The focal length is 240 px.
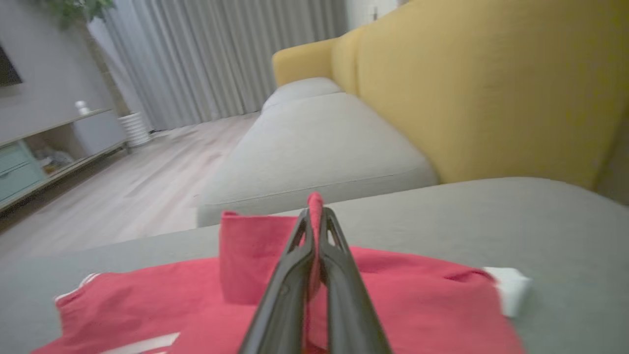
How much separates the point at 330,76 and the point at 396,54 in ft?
6.114

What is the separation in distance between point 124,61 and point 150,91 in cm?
44.4

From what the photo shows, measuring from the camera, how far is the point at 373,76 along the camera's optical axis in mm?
1017

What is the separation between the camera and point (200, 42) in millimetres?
2962

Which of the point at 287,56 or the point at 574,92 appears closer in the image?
the point at 574,92

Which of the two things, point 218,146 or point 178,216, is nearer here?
point 178,216

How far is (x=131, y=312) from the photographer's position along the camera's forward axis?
18.7 cm

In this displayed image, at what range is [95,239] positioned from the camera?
1.148m

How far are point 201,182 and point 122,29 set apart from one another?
9.531 ft

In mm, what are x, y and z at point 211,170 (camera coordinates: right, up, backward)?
(-710, 175, -1651)

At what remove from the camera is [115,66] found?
291.9 cm

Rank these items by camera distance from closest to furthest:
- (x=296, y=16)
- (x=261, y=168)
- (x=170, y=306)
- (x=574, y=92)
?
(x=170, y=306), (x=574, y=92), (x=261, y=168), (x=296, y=16)

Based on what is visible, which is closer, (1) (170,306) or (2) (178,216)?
(1) (170,306)

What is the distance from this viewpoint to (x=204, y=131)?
2845 millimetres

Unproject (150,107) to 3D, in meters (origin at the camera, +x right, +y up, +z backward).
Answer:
(-2.278, 1.230, -3.290)

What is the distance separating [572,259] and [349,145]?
0.456 m

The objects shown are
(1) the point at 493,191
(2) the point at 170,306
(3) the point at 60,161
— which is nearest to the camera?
(2) the point at 170,306

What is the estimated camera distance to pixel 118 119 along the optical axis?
7.941 feet

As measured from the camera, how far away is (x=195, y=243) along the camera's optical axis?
1.106ft

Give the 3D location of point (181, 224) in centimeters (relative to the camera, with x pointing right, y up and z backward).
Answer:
(-62.0, -13.2, -111.5)

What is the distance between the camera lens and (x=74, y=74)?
2.354 m

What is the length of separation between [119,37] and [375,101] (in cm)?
362.8

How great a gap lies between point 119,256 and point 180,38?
11.743 feet
